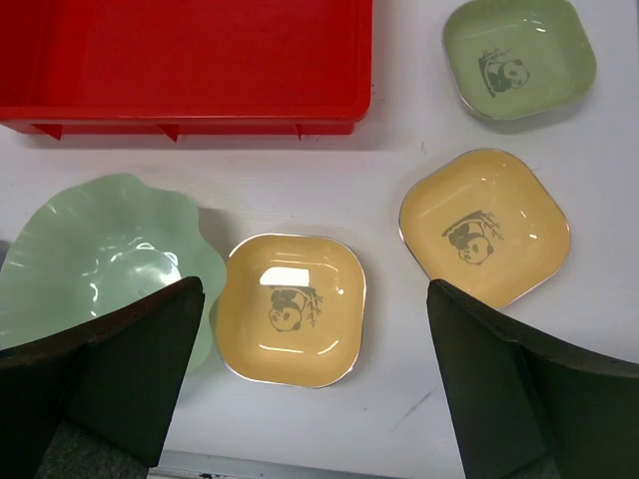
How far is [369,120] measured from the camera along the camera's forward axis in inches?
17.33

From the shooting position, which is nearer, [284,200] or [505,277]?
[505,277]

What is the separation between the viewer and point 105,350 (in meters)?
0.086

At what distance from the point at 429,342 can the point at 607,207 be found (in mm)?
233

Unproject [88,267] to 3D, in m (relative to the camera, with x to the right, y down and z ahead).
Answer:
(-0.267, 0.035, 0.432)

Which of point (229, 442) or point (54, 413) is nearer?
point (54, 413)

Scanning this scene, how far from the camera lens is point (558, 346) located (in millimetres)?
82

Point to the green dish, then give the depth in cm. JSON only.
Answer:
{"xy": [100, 259], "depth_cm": 43.6}

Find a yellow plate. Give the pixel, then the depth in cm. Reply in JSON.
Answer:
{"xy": [292, 309], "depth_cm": 40.8}

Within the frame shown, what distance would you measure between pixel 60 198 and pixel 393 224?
34.2 centimetres

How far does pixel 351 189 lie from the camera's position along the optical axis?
428 millimetres

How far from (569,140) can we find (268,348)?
39.0cm

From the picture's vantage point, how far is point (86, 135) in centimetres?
46.4

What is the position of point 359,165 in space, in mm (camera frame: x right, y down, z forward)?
(35, -79, 432)

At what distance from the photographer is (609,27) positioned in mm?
438

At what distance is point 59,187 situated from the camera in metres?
0.456

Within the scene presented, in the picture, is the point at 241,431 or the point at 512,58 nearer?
the point at 241,431

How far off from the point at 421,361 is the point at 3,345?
40.3cm

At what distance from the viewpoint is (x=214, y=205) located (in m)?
0.436
